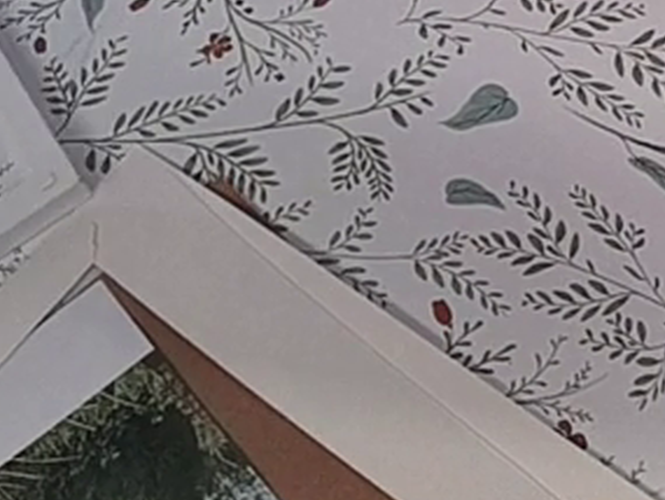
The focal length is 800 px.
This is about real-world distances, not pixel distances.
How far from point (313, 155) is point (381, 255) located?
5.0cm

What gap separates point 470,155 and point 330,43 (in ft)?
0.258

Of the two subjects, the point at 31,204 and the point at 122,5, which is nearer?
the point at 31,204

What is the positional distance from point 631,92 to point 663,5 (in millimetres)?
55

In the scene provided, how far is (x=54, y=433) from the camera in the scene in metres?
0.269

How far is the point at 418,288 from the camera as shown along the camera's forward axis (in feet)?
0.948

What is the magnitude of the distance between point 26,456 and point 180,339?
71 millimetres

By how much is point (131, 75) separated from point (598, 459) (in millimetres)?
243

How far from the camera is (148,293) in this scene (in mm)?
291

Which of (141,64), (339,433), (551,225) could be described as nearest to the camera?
(339,433)

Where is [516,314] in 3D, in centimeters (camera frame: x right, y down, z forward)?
(6.7, 2.4, 28.3)

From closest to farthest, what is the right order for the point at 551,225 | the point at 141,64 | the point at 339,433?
1. the point at 339,433
2. the point at 551,225
3. the point at 141,64

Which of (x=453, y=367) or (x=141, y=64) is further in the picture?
(x=141, y=64)

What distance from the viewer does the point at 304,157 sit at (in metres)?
0.311

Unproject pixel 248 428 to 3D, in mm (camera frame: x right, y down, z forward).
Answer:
(-28, 62, 270)

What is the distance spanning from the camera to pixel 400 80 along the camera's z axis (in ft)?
1.061

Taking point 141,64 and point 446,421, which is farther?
point 141,64

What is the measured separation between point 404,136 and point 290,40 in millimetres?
68

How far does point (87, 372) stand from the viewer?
0.279 metres

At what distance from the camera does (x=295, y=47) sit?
332 millimetres

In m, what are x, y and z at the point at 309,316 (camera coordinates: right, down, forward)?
(-0.008, 0.024, 0.285)

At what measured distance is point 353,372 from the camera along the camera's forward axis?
0.277m

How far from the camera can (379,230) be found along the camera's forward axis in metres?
0.298
